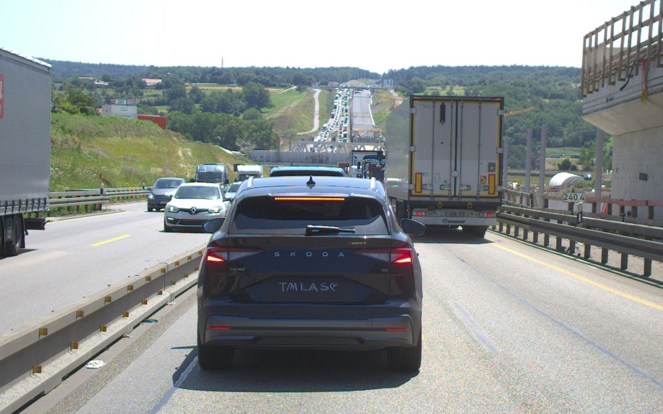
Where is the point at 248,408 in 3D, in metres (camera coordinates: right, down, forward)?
(-0.57, 1.38, 9.83)

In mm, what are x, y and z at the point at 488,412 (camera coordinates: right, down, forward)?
(1073, 1400, 9739)

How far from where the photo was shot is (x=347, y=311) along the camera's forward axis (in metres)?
10.5

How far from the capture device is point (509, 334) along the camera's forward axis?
14900mm

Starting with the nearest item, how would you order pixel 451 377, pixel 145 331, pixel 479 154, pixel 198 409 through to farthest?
pixel 198 409
pixel 451 377
pixel 145 331
pixel 479 154

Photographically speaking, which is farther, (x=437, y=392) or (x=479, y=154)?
(x=479, y=154)

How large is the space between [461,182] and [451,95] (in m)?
2.39

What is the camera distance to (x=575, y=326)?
627 inches

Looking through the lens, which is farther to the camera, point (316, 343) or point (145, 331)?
point (145, 331)

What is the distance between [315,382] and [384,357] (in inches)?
24.7

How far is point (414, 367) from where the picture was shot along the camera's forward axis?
1108 centimetres

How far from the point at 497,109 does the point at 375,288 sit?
28.9 metres

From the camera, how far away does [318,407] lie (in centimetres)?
979

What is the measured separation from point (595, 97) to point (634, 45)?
279 inches

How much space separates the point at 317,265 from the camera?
10480 millimetres

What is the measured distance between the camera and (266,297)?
34.7 ft

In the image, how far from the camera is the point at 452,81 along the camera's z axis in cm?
3899

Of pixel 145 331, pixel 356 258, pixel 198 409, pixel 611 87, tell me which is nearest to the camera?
pixel 198 409

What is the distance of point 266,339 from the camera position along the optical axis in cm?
1044

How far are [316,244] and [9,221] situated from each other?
17299 millimetres

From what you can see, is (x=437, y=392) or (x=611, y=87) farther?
(x=611, y=87)

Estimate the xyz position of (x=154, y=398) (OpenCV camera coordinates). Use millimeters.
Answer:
(-1268, 1364, 10196)

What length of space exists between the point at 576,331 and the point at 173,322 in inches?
175
